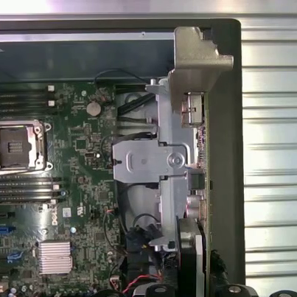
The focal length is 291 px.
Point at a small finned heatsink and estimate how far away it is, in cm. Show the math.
Location: (55, 258)
Edges: (38, 258), (71, 256)
Apparent size = √((71 − 38)² + (258 − 256)²) = 33 px
True size ≈ 4.7 cm
Distance from the camera = focal length × true size / apparent size = 291 × 4.7 / 33 = 41.4 cm
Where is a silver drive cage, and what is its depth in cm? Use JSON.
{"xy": [158, 158], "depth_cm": 33.6}
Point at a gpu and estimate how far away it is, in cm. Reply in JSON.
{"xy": [190, 254], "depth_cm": 13.3}
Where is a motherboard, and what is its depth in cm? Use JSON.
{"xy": [86, 133], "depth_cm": 41.3}
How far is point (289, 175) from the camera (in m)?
0.435
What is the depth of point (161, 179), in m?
0.340
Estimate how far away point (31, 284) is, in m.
0.415
